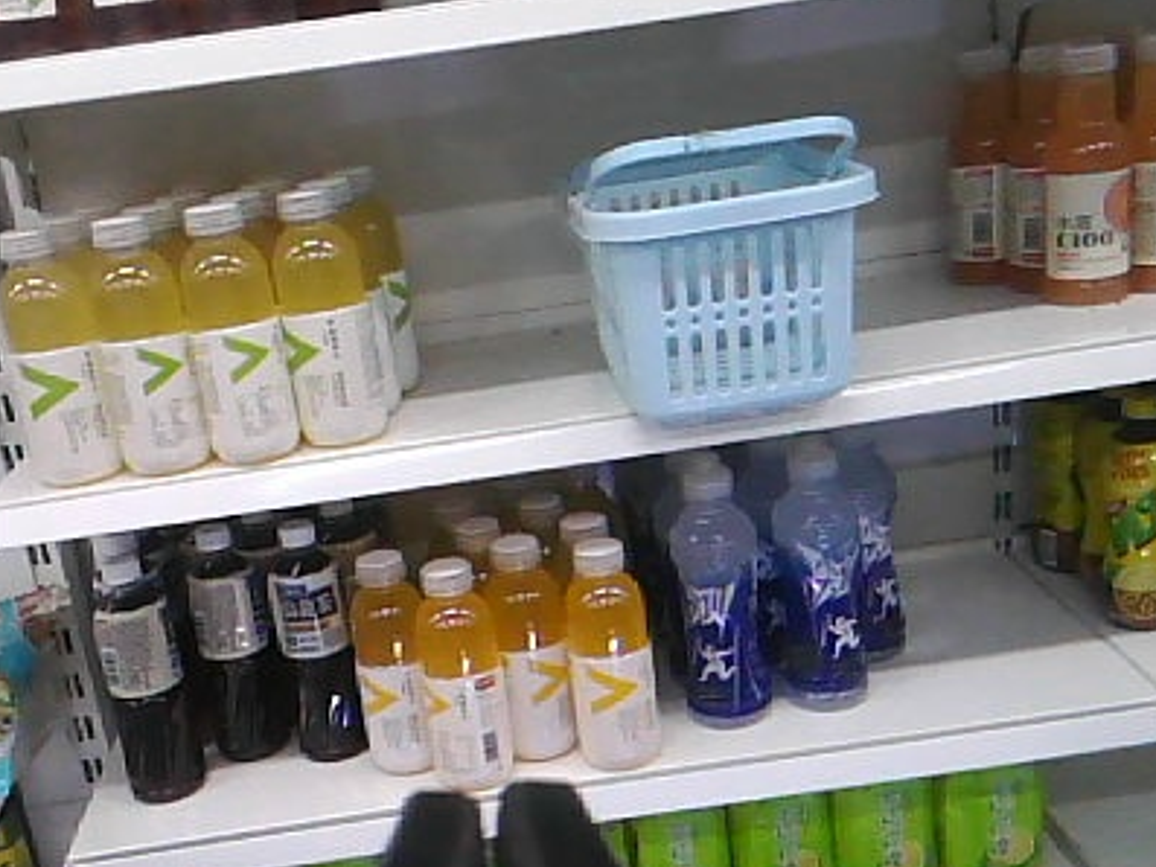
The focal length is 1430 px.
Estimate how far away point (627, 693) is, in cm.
112.8
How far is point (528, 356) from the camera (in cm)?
126.8
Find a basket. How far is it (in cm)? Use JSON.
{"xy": [717, 234], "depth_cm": 94.5}
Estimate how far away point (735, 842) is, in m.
1.373
